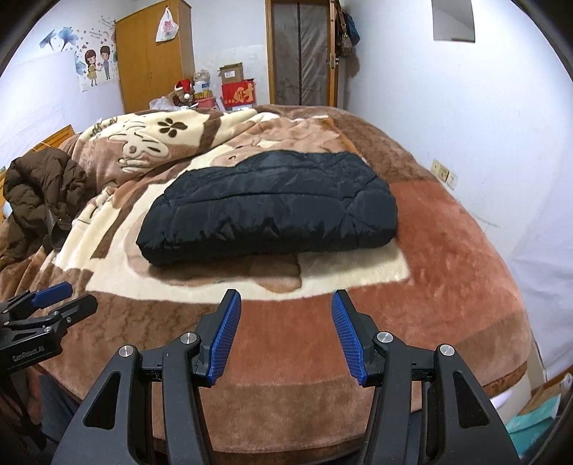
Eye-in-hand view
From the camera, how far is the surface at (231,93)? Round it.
217 centimeters.

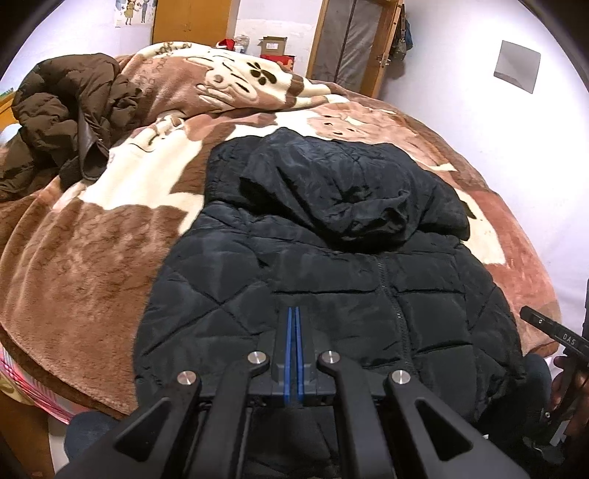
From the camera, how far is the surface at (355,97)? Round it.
106 centimeters.

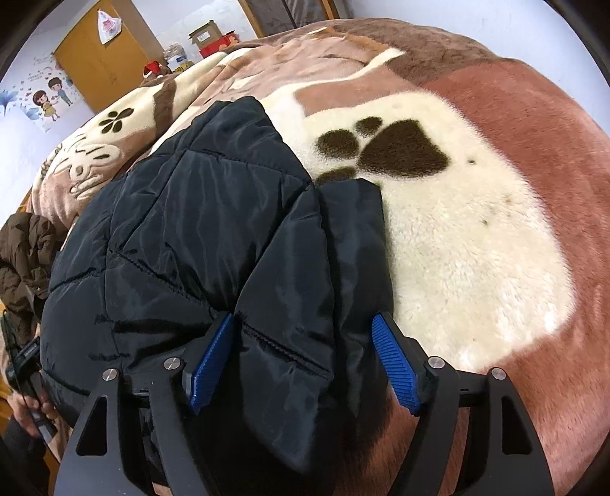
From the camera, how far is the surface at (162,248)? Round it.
12 centimeters.

